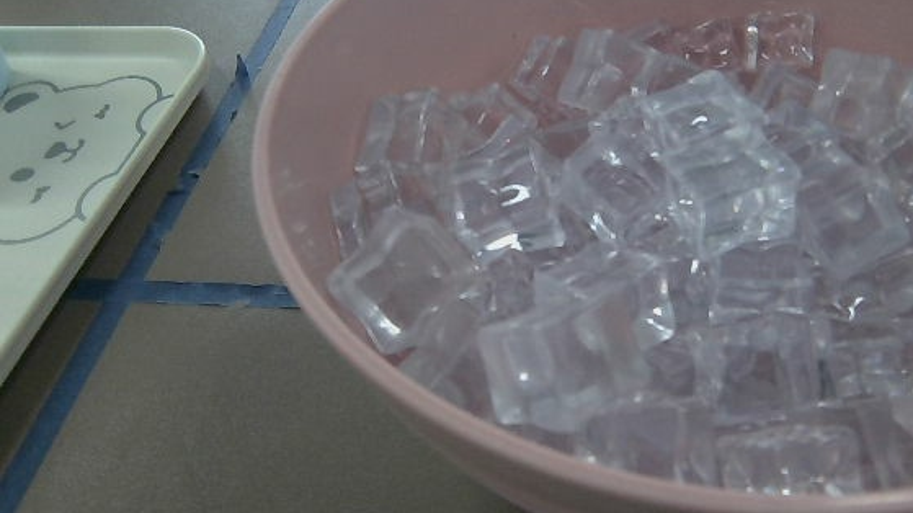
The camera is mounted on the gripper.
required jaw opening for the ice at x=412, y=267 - 3 cm
